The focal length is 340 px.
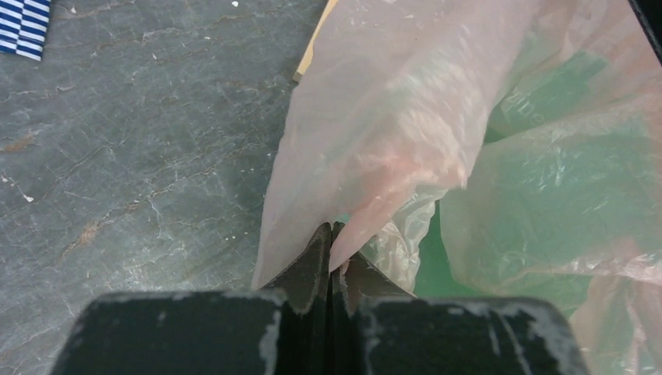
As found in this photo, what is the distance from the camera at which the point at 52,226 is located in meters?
0.309

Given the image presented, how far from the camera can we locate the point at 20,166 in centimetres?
30.4

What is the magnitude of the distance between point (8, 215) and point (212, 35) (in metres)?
0.260

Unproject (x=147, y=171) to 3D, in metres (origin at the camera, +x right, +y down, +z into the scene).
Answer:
(-0.192, -0.017, 0.342)

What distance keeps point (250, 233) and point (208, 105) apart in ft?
0.485

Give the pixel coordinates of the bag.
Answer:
(391, 133)

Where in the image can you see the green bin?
(432,262)

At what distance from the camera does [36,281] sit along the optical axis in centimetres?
30.2

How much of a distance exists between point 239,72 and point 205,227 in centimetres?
17.8

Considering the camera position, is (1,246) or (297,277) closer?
(297,277)

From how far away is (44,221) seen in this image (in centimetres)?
30.7

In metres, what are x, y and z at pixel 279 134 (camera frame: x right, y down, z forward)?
(-0.066, -0.063, 0.395)

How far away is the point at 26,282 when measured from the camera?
0.299 m

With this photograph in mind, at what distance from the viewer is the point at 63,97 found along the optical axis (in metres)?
0.320

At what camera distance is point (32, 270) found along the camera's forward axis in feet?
0.989

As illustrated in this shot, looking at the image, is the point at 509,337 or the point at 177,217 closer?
the point at 509,337

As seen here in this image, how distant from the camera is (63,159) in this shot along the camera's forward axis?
31.6 centimetres

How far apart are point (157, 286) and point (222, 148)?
0.156 meters

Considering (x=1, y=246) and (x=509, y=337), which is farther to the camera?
(x=1, y=246)
